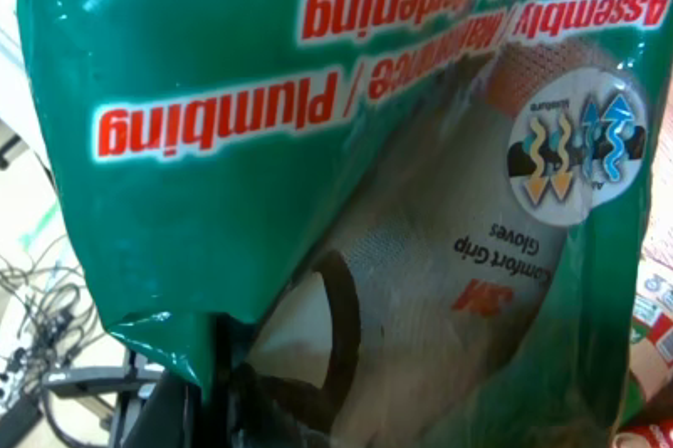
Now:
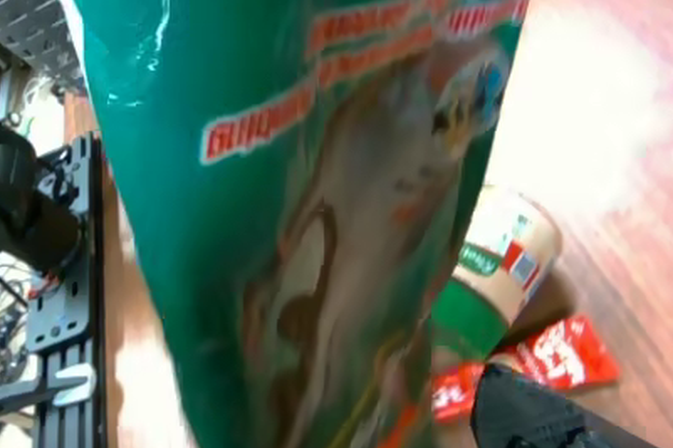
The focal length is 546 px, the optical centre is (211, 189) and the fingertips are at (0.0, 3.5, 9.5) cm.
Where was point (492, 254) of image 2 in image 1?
[639, 322]
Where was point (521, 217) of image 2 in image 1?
out of view
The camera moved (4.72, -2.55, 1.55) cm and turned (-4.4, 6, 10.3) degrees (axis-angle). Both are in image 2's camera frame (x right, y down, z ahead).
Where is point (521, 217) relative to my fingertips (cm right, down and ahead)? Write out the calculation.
In image 1: out of view, so can't triangulate
Depth by eye ≈ 28.7 cm
Right of the camera = (x − centre x) × depth ÷ focal length = (521 − 211) × 28.7 ÷ 546 = 16.3 cm
Down from the camera = (y − centre y) × depth ÷ focal length = (217 − 189) × 28.7 ÷ 546 = 1.5 cm
From the fingertips = (right, down, depth) − fingertips = (16.3, 1.5, 28.7) − (0.0, 3.5, 9.5) = (16.3, -2.0, 19.2) cm
Between the fingers? no
